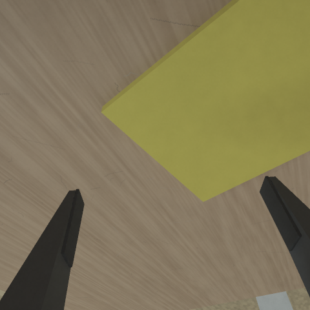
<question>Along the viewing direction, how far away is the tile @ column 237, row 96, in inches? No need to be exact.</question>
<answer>~5 inches</answer>
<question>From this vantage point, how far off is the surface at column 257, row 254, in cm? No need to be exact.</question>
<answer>~27 centimetres</answer>
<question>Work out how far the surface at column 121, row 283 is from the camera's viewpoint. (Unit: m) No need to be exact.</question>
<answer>~0.32 metres</answer>
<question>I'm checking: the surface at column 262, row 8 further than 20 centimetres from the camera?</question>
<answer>No</answer>
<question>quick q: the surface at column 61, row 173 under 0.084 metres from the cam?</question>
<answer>No</answer>
